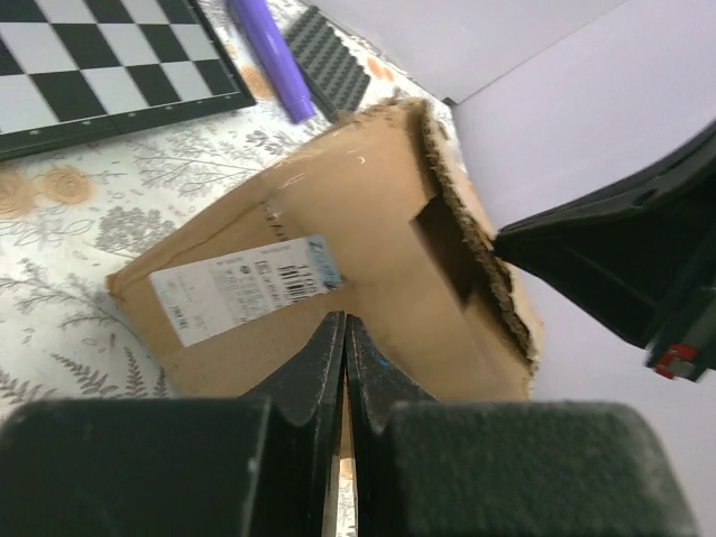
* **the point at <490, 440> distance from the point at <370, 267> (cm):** 13.5
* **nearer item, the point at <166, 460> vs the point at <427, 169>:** point at <166, 460>
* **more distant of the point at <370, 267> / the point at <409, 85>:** point at <409, 85>
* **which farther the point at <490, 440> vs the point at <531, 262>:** point at <531, 262>
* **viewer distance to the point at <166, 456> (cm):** 3.1
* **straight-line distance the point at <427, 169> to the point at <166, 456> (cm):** 20.3
